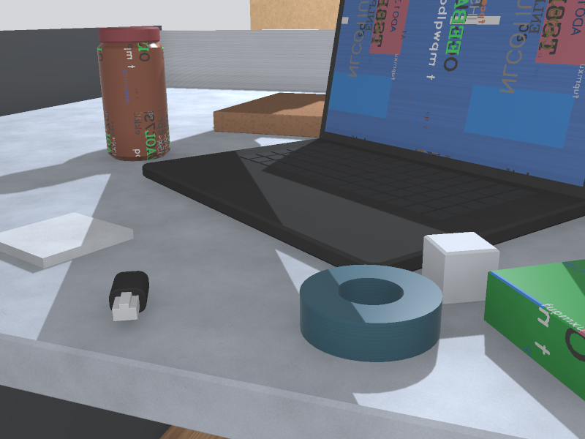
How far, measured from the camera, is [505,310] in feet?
0.977

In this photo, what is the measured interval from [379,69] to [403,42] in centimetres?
3.8

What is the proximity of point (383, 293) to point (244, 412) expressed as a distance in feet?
0.314

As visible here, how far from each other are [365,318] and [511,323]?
0.071m

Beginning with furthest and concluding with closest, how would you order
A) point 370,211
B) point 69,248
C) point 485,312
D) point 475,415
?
point 370,211 > point 69,248 > point 485,312 > point 475,415

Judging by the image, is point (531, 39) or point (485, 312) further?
point (531, 39)

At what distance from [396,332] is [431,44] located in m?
0.395

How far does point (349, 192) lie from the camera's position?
0.507m

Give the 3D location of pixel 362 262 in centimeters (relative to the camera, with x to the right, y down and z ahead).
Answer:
(4.0, 2.4, 36.5)

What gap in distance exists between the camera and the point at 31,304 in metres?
0.342

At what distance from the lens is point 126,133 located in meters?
0.666

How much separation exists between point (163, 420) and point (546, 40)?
41.0 cm

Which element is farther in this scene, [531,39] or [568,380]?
[531,39]

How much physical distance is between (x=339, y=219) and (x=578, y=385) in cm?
21.4

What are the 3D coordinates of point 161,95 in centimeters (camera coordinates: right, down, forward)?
(-13.9, -13.1, 67.5)

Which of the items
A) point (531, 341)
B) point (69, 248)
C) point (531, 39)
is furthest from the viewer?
point (531, 39)

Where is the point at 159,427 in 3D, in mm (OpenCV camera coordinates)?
(-327, 509, 1565)

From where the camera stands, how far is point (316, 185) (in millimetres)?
528

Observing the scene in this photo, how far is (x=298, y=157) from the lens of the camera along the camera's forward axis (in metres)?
0.628

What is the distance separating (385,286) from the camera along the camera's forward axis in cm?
32.1

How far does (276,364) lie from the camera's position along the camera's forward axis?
28.0 centimetres

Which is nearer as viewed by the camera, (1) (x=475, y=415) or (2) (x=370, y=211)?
(1) (x=475, y=415)

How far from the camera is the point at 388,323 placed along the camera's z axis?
276 mm
